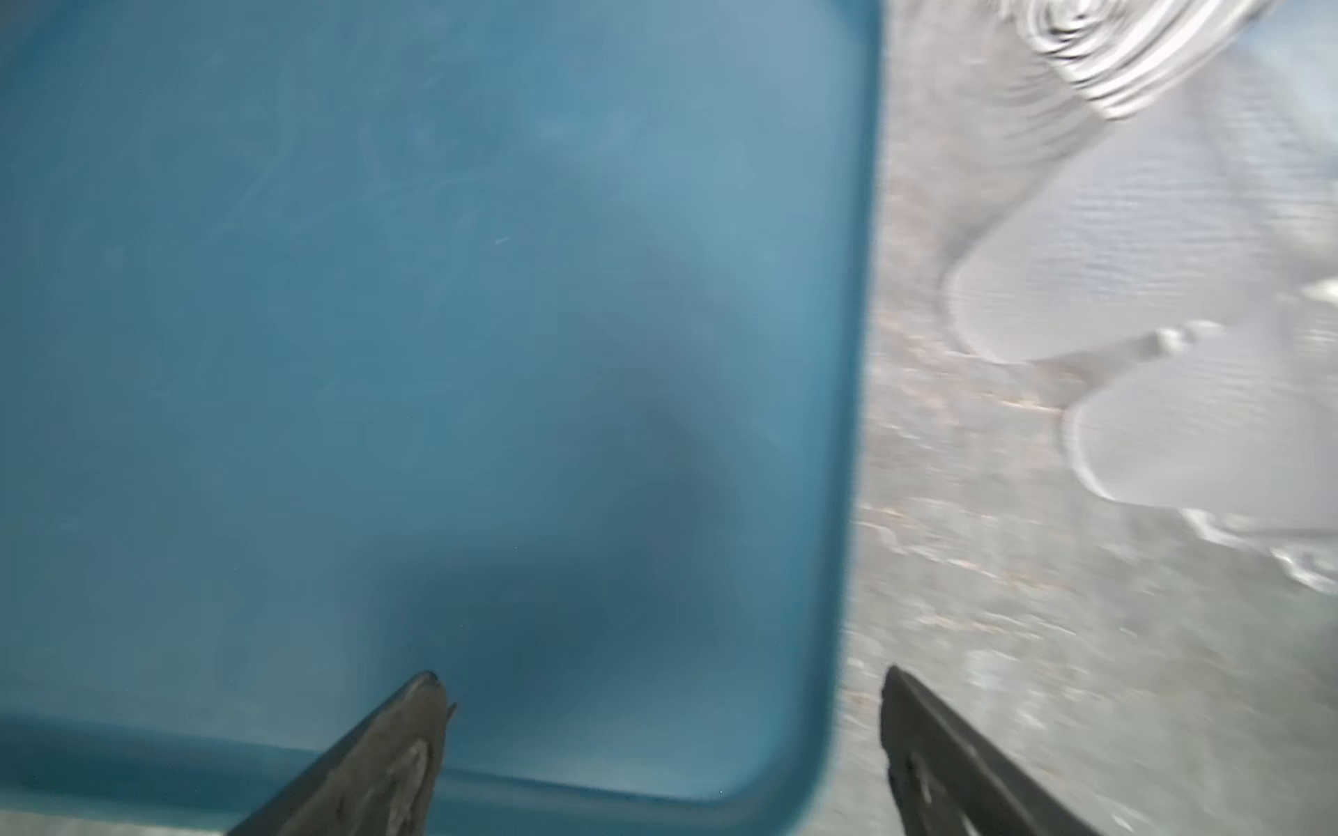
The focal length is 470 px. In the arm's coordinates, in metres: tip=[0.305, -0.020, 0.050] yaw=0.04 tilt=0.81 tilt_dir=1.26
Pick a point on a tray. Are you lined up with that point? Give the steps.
Tray: at (362, 289)
Spot straight below the gripper: (606, 659)
Gap right in the picture ≈ -0.076 m
Gap up in the picture ≈ 0.097 m
Picture right, in the arm's axes = (cos(yaw), sin(yaw)) = (cos(0.04), sin(0.04)) = (0.999, 0.040)
Picture up, in the arm's axes = (-sin(yaw), cos(yaw)) = (-0.040, 0.999)
Move = gap right × picture right + gap up × picture up = -0.076 × (0.999, 0.040) + 0.097 × (-0.040, 0.999) = (-0.080, 0.094) m
Target = tip + move = (0.305, -0.020) + (-0.080, 0.094) = (0.225, 0.074) m
Length of the move = √((-0.080)² + 0.094²) = 0.123 m
Lined up (within 0.02 m)? 0.123 ≥ 0.02, so no
